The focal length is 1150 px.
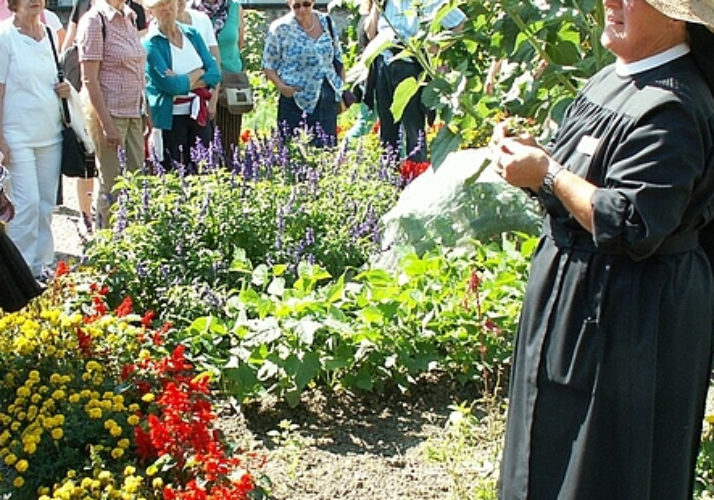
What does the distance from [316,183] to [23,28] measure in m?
1.79

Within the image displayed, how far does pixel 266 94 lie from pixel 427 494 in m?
8.57

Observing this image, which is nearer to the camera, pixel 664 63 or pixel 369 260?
pixel 664 63

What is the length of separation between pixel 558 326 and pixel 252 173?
3.94 metres

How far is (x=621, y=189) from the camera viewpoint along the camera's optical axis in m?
2.51

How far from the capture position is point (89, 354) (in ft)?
14.1

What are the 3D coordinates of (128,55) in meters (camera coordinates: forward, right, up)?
(6.59, -1.31, 1.11)

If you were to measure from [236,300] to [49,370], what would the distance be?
0.87m

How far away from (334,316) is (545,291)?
1839 millimetres

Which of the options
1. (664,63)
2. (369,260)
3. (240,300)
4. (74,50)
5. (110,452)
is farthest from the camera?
(74,50)

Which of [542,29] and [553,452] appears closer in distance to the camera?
[553,452]

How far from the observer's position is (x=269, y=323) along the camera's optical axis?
14.5 feet

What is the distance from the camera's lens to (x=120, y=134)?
6.67 m

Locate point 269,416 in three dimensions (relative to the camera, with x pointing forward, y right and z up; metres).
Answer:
(4.43, -0.33, -0.64)

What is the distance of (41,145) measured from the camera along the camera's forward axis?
632 centimetres

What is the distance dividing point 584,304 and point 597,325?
60 millimetres

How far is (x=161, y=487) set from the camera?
3.48m

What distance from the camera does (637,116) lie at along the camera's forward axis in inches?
99.8

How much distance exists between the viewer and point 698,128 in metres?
2.53

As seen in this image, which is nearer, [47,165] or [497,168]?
[497,168]

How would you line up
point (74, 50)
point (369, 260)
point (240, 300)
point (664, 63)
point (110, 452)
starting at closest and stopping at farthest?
point (664, 63), point (110, 452), point (240, 300), point (369, 260), point (74, 50)

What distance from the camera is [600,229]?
2.50 meters

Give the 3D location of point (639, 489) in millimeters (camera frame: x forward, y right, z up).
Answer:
(2640, 645, -547)
